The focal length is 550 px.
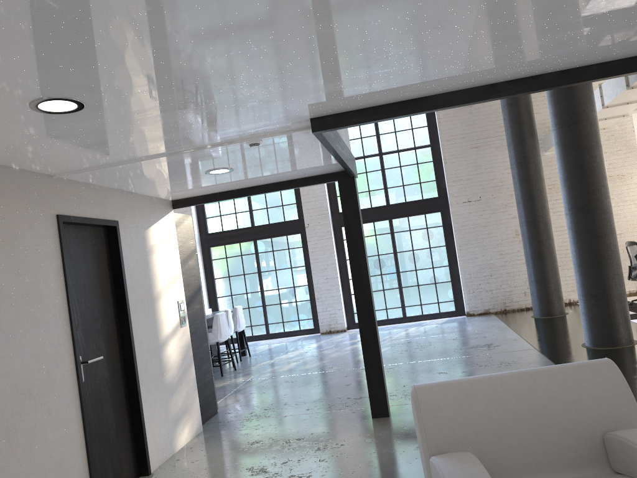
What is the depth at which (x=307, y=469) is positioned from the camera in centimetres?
395

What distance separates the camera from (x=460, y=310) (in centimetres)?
1139

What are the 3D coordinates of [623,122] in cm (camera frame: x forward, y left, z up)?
(1062, -588, 240)

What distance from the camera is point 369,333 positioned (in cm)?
500

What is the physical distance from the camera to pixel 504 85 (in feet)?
9.87

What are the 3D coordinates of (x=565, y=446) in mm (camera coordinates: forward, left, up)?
(2461, -1100, -888)

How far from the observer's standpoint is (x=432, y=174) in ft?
38.0

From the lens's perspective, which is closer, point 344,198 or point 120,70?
point 120,70

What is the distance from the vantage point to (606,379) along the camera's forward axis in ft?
8.49

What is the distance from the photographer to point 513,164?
9.75 metres

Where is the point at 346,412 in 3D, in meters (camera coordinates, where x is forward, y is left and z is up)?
(5.30, -0.27, -1.59)

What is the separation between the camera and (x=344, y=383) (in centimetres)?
658

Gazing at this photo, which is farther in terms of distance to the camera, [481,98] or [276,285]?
[276,285]

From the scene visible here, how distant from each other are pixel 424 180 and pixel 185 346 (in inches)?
299

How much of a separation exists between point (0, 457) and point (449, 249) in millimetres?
9650

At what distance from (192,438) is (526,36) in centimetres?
440

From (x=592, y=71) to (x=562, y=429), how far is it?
6.05 feet

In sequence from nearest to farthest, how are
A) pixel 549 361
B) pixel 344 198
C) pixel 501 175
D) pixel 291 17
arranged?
1. pixel 291 17
2. pixel 344 198
3. pixel 549 361
4. pixel 501 175

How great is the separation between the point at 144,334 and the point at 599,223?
5.21 m

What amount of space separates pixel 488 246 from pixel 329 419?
6.96 m

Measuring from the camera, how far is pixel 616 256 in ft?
21.3

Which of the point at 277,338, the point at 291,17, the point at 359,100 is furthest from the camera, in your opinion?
the point at 277,338

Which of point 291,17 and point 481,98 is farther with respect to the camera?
point 481,98
